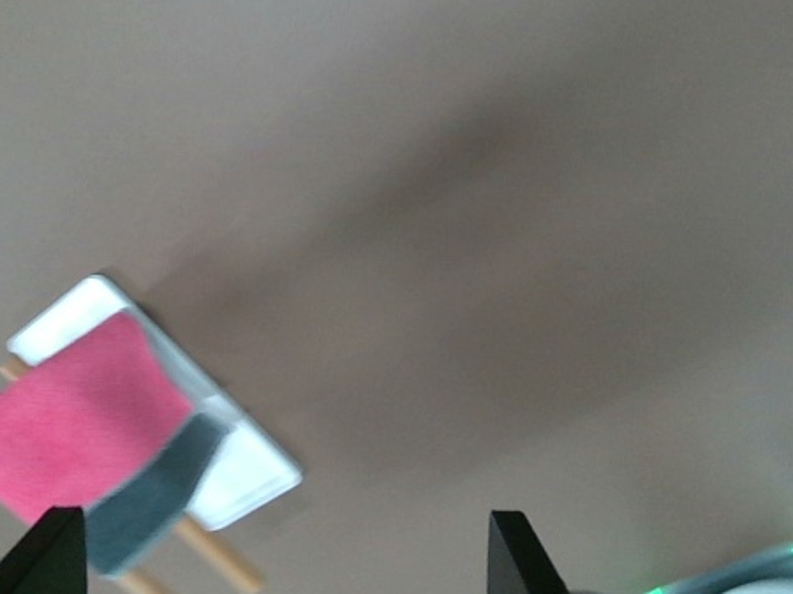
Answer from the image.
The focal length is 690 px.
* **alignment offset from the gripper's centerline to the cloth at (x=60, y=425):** 163 mm left; 63 mm down
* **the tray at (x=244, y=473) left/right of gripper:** left
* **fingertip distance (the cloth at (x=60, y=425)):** 316 mm
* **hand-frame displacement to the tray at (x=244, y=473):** 66 mm left; 151 mm down; 405 mm forward
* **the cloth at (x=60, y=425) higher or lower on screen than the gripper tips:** higher
